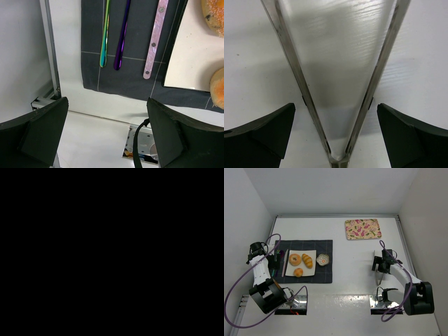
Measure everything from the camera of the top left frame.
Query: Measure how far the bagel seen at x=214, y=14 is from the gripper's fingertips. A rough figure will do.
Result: From the fingertips, the distance to the bagel seen at x=214, y=14 comes to 15 cm.
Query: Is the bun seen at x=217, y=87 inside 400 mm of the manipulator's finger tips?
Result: yes
